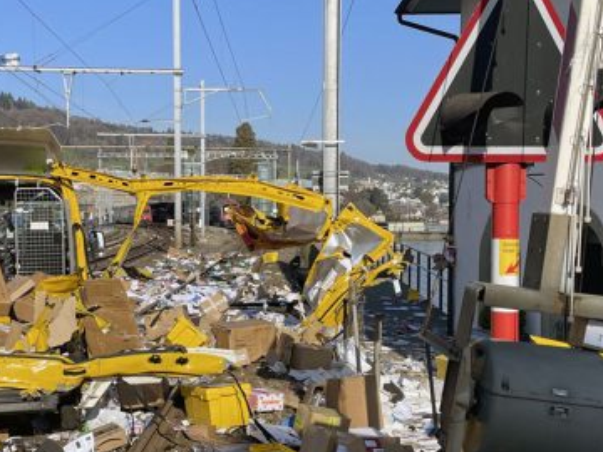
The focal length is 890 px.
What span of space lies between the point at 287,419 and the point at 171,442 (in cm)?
118

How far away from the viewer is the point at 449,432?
11.9 ft

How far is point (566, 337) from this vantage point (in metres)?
4.04

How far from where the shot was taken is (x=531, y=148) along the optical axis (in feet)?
15.7

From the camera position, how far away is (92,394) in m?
8.74

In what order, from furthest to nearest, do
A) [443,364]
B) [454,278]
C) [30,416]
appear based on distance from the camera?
[454,278] → [443,364] → [30,416]

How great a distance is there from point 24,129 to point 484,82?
4815mm

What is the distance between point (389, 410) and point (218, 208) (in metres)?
65.4

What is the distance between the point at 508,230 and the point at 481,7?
3.92 ft

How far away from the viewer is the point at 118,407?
8.65 meters

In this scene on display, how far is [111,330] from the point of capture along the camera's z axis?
26.7 feet

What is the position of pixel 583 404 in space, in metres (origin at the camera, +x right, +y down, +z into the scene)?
(1.07, 0.68, 3.47)

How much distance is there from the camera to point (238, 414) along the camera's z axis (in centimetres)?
798

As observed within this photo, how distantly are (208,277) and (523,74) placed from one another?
2073 centimetres

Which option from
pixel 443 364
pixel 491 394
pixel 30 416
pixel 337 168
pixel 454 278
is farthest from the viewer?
pixel 454 278

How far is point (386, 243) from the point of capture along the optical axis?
12.2 meters

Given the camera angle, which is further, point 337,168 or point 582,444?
point 337,168

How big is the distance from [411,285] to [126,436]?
16.8m

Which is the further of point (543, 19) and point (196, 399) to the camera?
point (196, 399)

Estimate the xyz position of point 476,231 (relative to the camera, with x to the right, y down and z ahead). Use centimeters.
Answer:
(296, 11, 1552)

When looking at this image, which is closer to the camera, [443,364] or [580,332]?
[580,332]

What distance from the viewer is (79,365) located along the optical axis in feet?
21.7

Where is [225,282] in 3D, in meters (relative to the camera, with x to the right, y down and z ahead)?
(-2.04, 1.50, 23.65)
